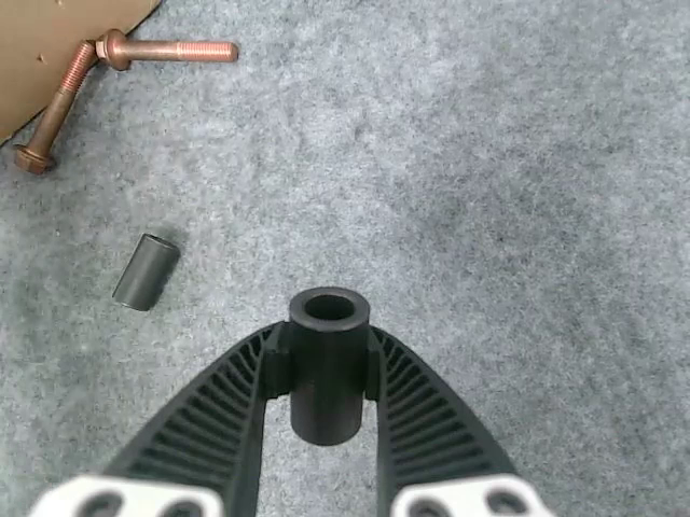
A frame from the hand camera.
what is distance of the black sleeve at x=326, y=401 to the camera 12.3 cm, roughly.
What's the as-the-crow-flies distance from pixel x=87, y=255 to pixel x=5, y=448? ~11.3 cm
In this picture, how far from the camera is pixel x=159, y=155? Its depth is about 25.3 cm.
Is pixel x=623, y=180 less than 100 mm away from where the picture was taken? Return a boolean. false
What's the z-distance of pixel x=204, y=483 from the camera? About 8.0 cm from the camera.
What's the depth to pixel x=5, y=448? 25.8 cm from the camera.
